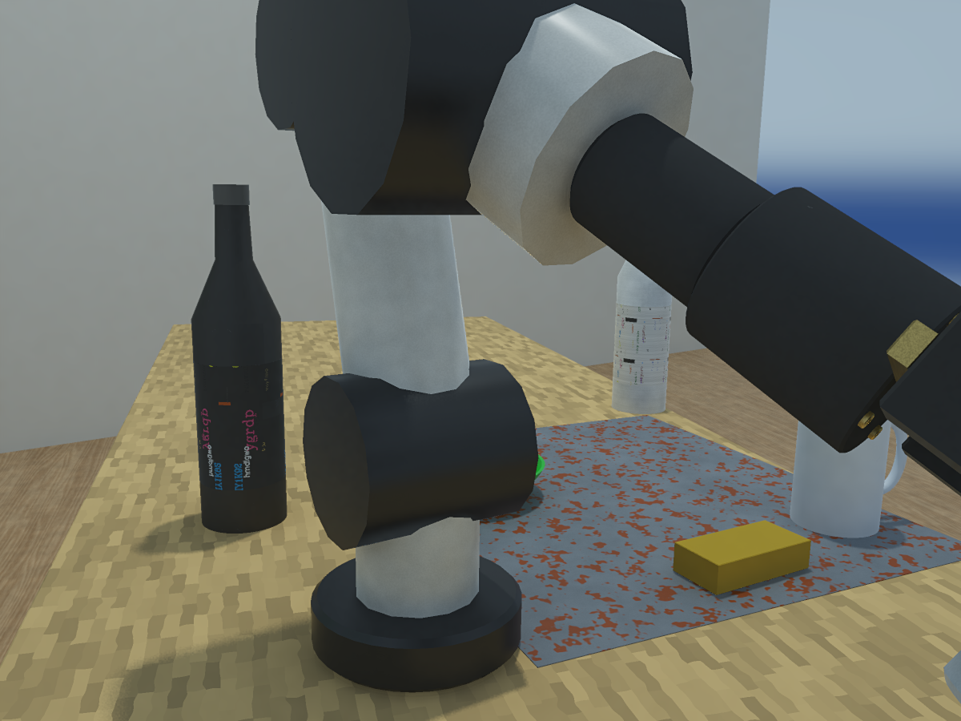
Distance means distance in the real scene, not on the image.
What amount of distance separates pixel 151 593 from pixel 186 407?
22.49 inches

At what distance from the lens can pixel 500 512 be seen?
541mm

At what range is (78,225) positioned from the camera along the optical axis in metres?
3.302

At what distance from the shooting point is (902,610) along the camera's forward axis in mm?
614

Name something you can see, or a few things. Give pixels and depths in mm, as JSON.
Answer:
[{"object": "mug", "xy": [843, 483], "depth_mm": 735}, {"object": "block", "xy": [741, 556], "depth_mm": 642}]

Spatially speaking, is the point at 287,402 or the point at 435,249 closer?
the point at 435,249

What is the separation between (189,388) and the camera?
50.10 inches

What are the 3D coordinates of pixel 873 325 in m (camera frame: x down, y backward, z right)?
(-0.009, -0.214, 0.101)

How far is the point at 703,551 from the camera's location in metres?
0.650

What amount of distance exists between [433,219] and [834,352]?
0.337 meters

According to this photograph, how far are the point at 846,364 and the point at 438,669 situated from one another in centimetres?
35.6

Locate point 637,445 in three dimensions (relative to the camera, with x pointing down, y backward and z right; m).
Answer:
(0.103, -1.009, 0.189)

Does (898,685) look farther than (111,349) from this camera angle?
No

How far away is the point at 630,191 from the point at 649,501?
607 mm

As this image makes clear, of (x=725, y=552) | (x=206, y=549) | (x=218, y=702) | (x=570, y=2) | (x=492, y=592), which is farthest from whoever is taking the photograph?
(x=206, y=549)

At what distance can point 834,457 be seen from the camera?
2.407 ft

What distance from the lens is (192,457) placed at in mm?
940

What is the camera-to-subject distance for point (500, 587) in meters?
0.563
